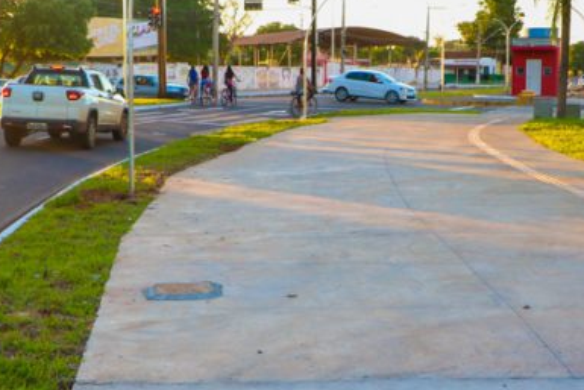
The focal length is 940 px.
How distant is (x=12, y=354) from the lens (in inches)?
223

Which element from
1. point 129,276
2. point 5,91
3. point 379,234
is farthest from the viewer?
point 5,91

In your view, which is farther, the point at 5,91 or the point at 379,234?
the point at 5,91

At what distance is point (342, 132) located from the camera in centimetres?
2540

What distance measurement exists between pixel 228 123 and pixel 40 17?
139 feet

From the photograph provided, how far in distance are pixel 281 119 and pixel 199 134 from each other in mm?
8497

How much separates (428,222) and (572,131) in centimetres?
1542

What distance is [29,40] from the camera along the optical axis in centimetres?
6887

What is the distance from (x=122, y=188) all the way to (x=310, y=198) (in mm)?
2738

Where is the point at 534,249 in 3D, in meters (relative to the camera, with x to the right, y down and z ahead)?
(2.33, 0.53, 8.97)

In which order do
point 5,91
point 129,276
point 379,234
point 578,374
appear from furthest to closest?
point 5,91 > point 379,234 > point 129,276 > point 578,374

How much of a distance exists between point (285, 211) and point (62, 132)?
1081cm

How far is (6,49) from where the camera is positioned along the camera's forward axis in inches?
2812

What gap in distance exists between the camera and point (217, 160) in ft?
59.4

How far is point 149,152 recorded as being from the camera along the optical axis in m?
19.4

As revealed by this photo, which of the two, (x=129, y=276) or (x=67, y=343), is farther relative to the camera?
(x=129, y=276)

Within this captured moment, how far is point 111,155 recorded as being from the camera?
1950 centimetres

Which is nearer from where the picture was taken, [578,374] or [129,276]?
[578,374]

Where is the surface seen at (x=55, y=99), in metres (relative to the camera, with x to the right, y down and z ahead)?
(-5.01, -2.02, 20.05)

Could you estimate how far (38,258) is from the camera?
852 centimetres

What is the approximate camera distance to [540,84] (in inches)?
2189

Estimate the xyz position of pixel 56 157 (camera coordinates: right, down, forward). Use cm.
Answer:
(-471, -75, 1895)

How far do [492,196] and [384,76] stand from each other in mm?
37237
